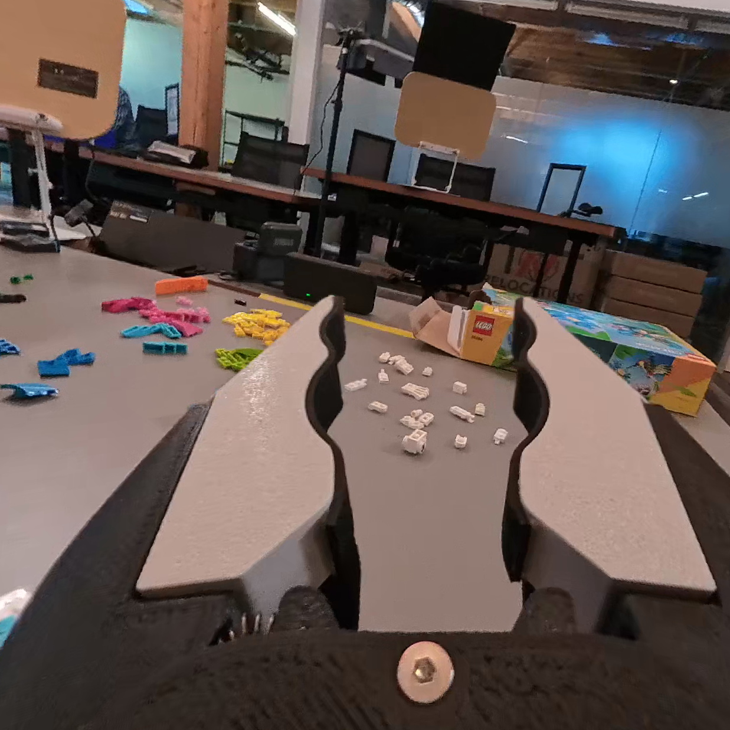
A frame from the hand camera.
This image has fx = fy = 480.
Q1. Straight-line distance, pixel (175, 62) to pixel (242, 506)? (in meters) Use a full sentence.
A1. The distance separating pixel (175, 62) and pixel (242, 506) is roughly 5.290 meters.

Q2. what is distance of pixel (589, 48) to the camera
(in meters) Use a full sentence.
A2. Pixel (589, 48) appears at a camera distance of 3.214 meters.

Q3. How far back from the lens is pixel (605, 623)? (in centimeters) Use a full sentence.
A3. Pixel (605, 623) lies at roughly 6.3 centimeters from the camera.

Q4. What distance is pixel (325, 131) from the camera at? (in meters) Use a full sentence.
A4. Seen from the camera, pixel (325, 131) lies at a depth of 4.048 meters.

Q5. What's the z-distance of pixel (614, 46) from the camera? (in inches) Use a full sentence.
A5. Looking through the camera, pixel (614, 46) is about 123.9 inches away.

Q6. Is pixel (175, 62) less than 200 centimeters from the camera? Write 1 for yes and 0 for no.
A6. 0

